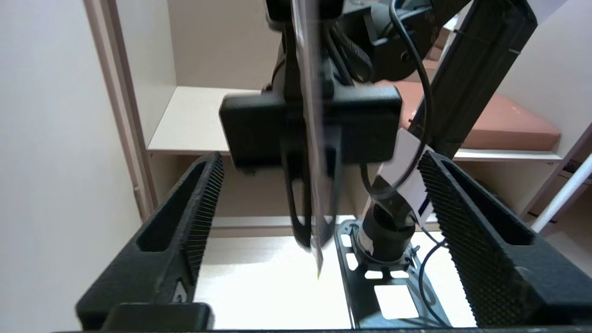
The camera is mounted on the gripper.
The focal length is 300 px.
[request] Verify: point (156,113) has smaller depth from the camera than point (198,54). Reply YES or NO.
[reply] YES
[request] please estimate depth for point (403,276)
(in centimetres) Round it.
[reply] 49 centimeters
[request] What is the depth value of point (357,254), in centimetres? Round it.
[reply] 50 centimeters
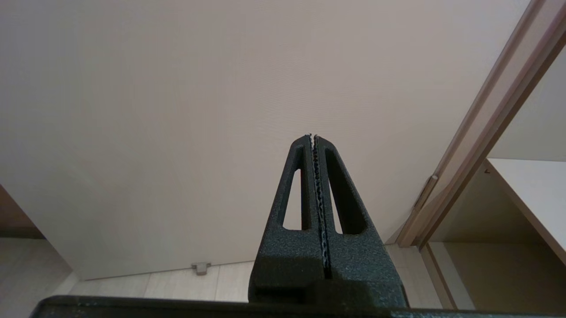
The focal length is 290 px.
[request] Verify: point (491,58) has smaller depth from the camera than point (392,210). Reply YES or NO.
[reply] YES
[request] please estimate depth for point (212,66)
(in centimetres) Round it.
[reply] 44 centimeters
[request] What is the depth value of point (188,279), in centimetres? Round it.
[reply] 79 centimeters
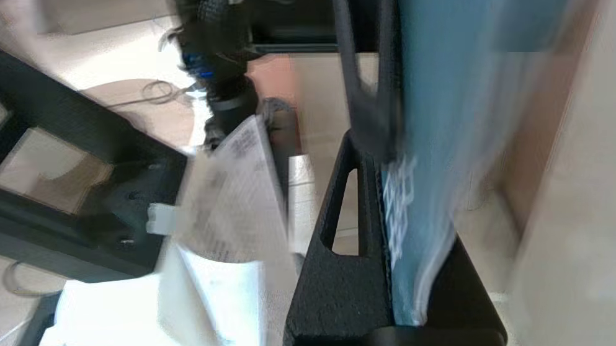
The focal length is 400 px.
[request] Verify: point (141,93) has smaller depth from the camera than point (235,200). Reply YES or NO.
[reply] NO
[request] please estimate depth for point (194,162)
(in centimetres) Round it.
[reply] 29 centimeters
[request] What is the depth value of point (557,222), in centimetres? Round it.
[reply] 49 centimeters
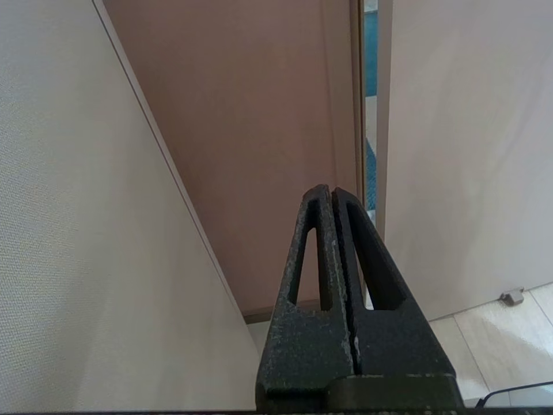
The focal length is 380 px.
[request] Verify: point (322,152) has smaller depth from the camera than point (56,55). Reply YES or NO.
[reply] NO
[request] please estimate depth for point (25,80)
(in centimetres) Round it.
[reply] 27 centimeters
[request] What is the depth value of point (526,336), in centimetres? Round it.
[reply] 76 centimeters
